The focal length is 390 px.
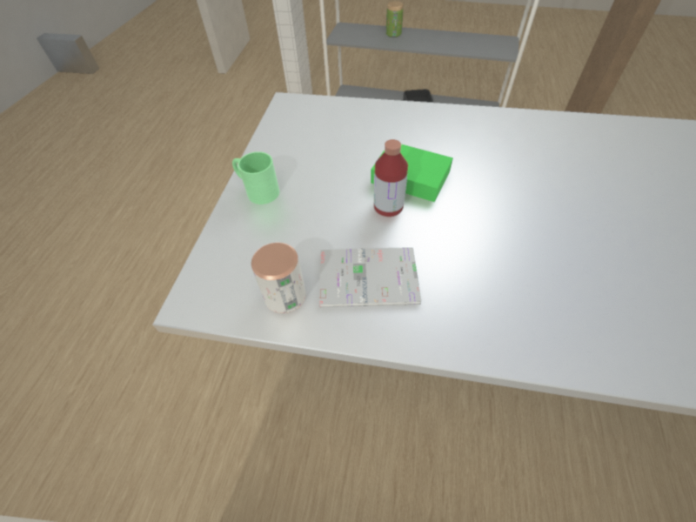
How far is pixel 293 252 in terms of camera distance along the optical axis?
2.026 ft

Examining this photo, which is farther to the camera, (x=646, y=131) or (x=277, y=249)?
(x=646, y=131)

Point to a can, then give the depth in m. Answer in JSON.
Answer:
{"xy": [279, 277], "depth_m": 0.593}

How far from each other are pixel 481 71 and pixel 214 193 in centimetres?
187.2

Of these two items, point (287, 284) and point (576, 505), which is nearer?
point (287, 284)

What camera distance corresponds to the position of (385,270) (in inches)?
28.11

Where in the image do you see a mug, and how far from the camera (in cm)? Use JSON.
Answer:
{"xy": [257, 183], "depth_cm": 79.4}

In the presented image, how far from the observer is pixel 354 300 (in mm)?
677

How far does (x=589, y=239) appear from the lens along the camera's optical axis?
2.473 ft

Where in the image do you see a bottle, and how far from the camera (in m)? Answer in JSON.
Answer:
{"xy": [390, 180], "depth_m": 0.729}

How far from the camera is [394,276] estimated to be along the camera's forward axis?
0.705 meters

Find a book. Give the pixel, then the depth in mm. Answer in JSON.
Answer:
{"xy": [368, 277], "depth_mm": 705}

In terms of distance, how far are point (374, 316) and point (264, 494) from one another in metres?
0.809

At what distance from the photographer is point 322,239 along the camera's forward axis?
2.546 feet

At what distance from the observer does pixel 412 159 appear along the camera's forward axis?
852 millimetres

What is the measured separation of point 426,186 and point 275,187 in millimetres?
318

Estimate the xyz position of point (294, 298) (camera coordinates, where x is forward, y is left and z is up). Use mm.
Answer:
(653, 89, -63)

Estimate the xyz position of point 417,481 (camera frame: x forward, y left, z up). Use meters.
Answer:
(1.149, -0.203, -0.649)

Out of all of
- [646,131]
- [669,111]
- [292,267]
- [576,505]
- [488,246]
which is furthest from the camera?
[669,111]

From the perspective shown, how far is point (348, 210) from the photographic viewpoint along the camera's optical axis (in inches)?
32.39

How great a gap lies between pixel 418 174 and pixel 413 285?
0.263 meters
